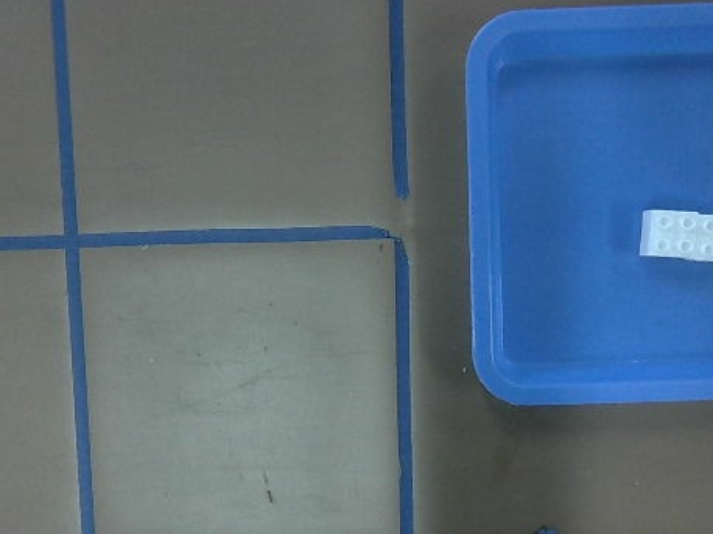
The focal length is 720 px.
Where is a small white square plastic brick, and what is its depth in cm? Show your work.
Pixel: (688, 235)
Edge pixels: (690, 258), (694, 212)
Span in pixels = sqrt((694 - 690)**2 + (258 - 212)**2) = 46 px
True span ~ 3.2 cm
Depth = focal length * true span / span in pixels = 720 * 3.2 / 46 = 50.1 cm
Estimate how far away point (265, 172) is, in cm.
52.1
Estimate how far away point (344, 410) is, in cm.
53.5
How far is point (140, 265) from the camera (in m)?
0.529
